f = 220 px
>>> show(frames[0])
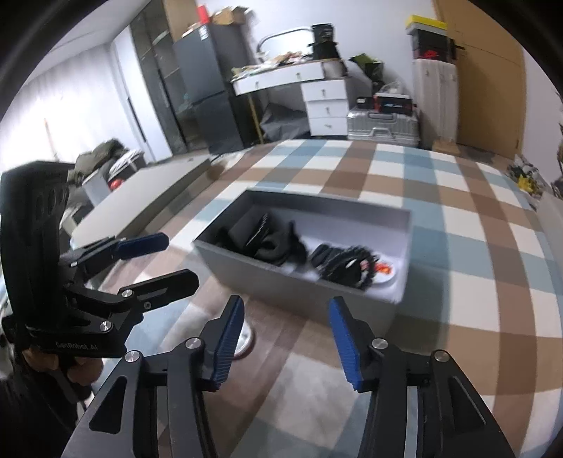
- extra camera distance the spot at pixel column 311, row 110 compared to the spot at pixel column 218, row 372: 139.8 centimeters
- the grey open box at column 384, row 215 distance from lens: 18.3 centimeters
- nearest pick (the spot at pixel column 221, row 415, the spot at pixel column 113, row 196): the spot at pixel column 221, row 415
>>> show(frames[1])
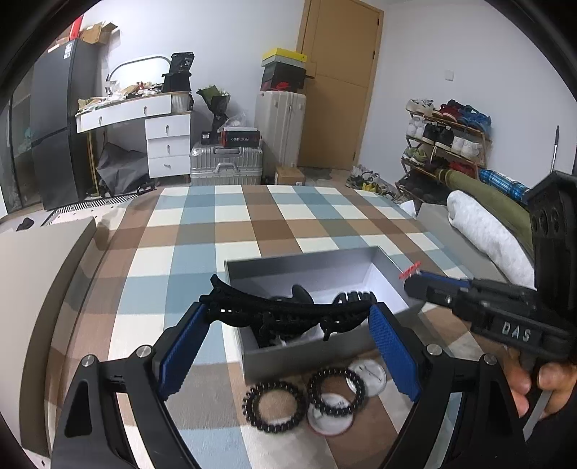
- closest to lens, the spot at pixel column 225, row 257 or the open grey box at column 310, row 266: the open grey box at column 310, row 266
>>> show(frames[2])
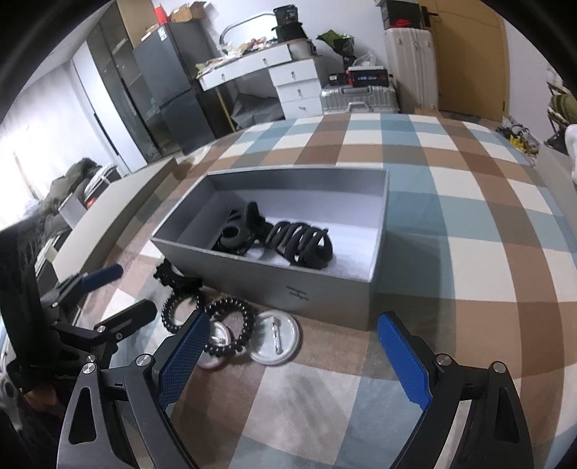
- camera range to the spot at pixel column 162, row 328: 18.1 centimeters
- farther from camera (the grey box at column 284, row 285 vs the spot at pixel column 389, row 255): the spot at pixel column 389, row 255
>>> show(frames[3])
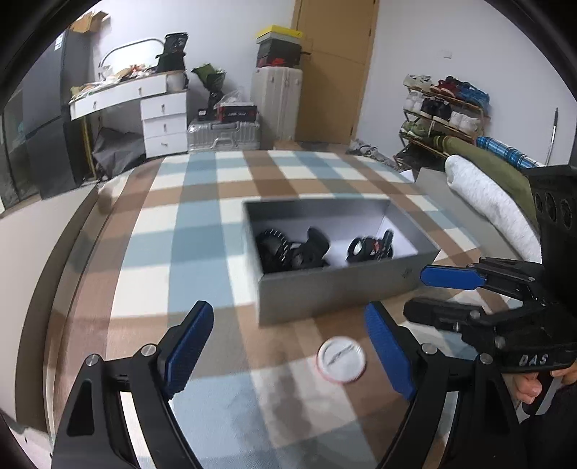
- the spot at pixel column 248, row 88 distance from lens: 155.5 centimeters
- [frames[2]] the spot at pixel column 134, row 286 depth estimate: 23.2 centimeters
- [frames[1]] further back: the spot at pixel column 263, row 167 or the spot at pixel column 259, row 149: the spot at pixel column 263, row 167
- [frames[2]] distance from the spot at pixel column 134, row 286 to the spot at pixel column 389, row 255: 29.7 centimeters
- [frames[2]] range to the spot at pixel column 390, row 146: 28.9 centimeters
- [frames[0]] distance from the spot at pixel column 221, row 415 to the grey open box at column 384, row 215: 22.4 centimeters
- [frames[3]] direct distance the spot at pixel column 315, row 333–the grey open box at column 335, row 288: 4.5 centimeters
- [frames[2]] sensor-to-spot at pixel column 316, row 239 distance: 14.7 centimeters
